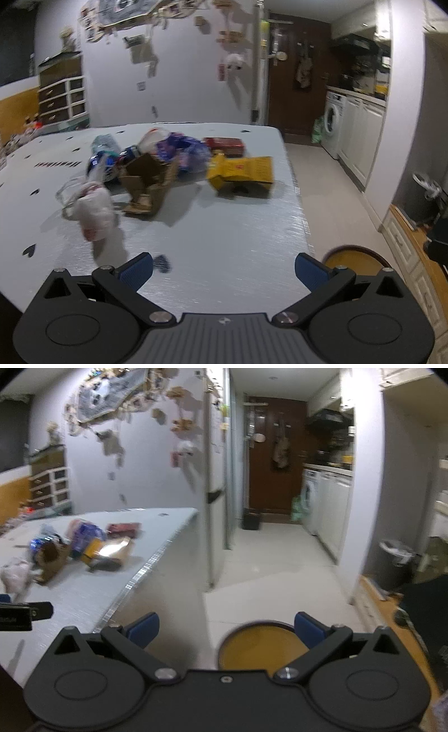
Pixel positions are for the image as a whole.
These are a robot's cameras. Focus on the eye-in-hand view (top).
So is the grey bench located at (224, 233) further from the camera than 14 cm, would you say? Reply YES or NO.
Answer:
YES
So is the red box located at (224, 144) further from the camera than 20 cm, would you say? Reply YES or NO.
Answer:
YES
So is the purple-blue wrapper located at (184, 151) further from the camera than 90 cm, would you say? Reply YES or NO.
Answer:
NO
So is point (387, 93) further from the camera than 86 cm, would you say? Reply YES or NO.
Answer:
YES
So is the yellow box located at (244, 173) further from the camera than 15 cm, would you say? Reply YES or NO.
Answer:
YES
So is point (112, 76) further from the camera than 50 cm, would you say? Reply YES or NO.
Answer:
YES
